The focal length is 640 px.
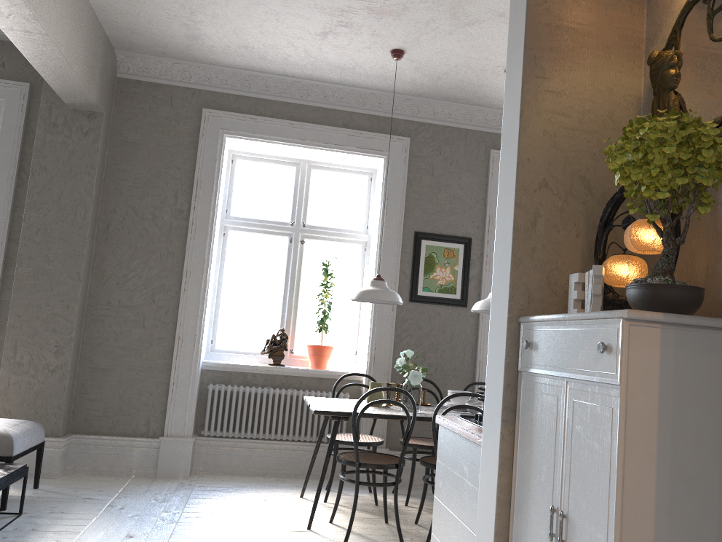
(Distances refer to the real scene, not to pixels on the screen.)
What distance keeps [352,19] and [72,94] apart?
212 centimetres

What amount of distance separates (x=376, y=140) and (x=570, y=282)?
381 centimetres

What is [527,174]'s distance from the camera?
7.15 ft

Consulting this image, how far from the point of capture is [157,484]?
4.86 m

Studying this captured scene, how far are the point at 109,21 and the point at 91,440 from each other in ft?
10.2

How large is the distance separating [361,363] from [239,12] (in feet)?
9.85

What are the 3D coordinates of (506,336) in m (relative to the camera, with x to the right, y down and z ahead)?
(0.48, 0.22, 2.11)

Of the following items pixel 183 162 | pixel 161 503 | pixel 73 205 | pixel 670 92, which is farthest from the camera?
pixel 183 162

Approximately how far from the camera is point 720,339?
1517 mm

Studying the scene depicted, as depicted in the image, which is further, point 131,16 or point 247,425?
point 247,425

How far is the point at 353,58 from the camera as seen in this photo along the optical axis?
493cm

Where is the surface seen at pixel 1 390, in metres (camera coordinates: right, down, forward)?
(-2.61, 0.87, 4.82)

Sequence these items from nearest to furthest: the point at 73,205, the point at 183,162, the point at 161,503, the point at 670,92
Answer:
the point at 670,92 < the point at 161,503 < the point at 73,205 < the point at 183,162

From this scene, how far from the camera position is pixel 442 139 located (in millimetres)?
5716

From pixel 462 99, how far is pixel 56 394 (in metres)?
3.98

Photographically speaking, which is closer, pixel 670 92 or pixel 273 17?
pixel 670 92

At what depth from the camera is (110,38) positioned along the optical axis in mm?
5022

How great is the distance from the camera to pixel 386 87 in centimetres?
542

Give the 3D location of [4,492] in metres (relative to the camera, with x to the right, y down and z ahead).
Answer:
(-2.12, 1.32, 3.93)

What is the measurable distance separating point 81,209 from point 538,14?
393 cm

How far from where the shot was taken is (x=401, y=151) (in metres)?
5.62

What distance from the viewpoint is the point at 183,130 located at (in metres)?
5.39
